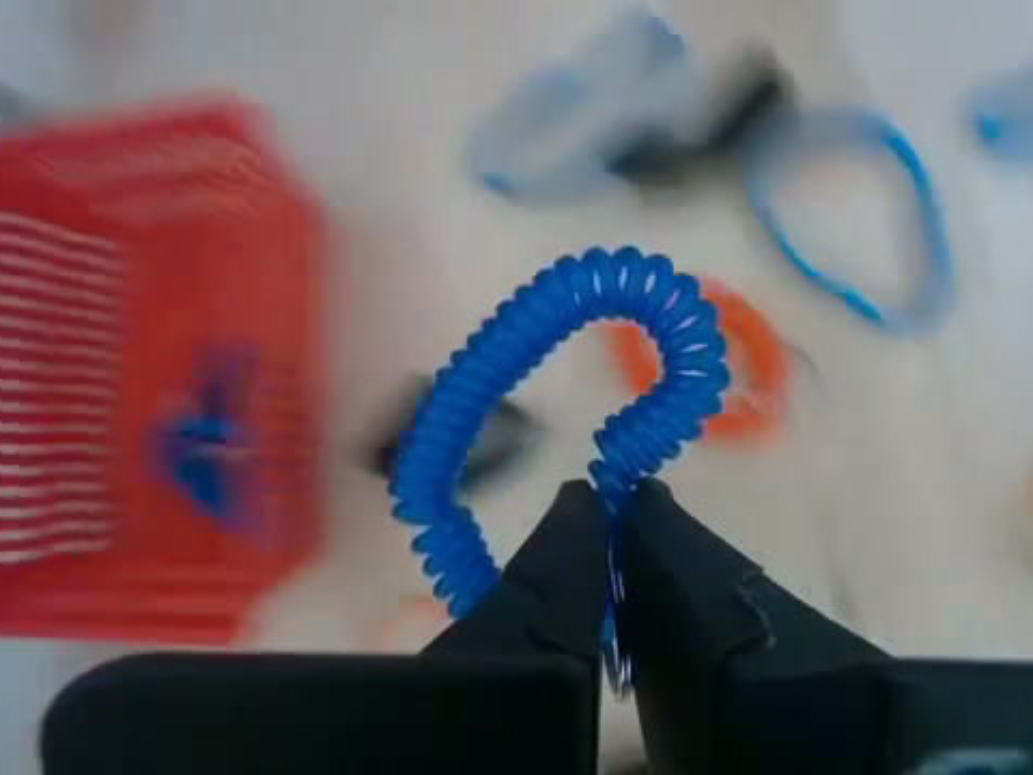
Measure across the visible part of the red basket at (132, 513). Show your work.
Actual size ≈ 15.3 cm
Edge pixels: (129, 639), (139, 114)
Apparent size = √((139 − 129)² + (639 − 114)²) = 525 px
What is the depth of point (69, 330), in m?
0.25
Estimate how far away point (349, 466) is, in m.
0.24
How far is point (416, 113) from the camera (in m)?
0.25
